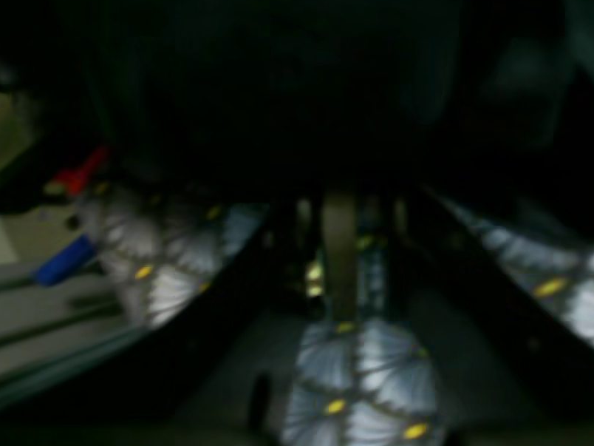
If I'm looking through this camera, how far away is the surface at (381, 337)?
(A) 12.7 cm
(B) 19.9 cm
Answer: (A)
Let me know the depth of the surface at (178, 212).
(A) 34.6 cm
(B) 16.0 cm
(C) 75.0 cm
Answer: (B)
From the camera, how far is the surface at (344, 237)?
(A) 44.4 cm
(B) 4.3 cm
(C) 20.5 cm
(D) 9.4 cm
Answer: (D)
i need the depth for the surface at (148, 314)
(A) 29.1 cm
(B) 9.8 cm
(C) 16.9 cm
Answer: (C)
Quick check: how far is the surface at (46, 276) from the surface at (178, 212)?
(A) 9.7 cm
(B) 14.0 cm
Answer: (A)
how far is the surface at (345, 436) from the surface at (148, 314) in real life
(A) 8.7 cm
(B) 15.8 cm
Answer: (A)
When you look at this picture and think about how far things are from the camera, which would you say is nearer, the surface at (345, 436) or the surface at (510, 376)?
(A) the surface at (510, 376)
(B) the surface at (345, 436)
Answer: (A)
